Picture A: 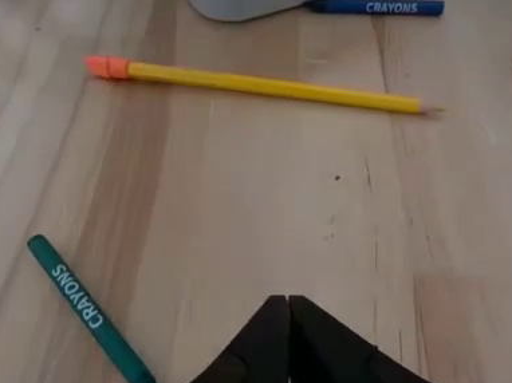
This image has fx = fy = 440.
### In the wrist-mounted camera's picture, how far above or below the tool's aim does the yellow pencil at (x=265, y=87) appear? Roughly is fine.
Up by 0.06 m.

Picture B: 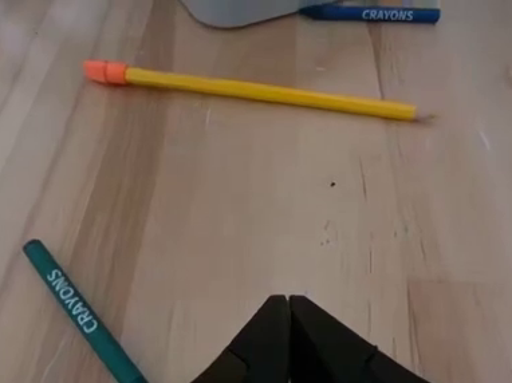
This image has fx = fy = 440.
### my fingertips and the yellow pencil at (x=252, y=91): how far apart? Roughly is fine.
0.16 m.

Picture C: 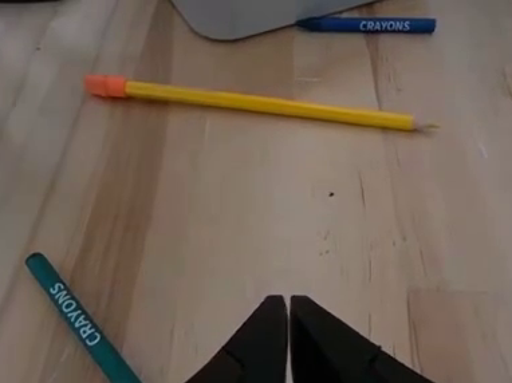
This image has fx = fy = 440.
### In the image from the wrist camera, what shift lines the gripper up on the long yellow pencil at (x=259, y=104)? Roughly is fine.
Left by 0.01 m / up by 0.05 m.

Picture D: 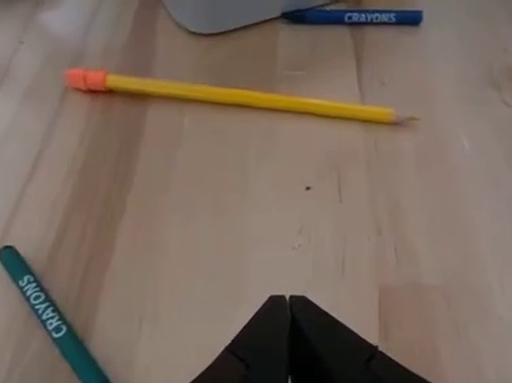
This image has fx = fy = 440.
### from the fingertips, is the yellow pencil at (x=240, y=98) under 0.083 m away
No.

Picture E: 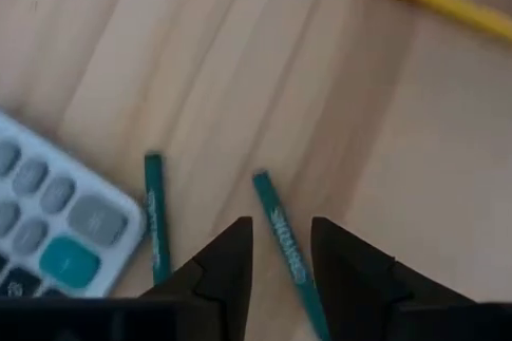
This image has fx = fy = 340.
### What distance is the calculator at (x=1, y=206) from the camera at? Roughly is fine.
0.14 m.

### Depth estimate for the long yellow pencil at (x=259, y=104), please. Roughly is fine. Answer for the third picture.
0.23 m.

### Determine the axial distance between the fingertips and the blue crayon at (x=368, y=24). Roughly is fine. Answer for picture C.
0.21 m.

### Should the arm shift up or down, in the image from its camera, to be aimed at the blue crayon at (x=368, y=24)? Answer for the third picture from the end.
Up.

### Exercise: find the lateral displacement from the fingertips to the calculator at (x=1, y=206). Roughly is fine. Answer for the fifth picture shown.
Left by 0.12 m.

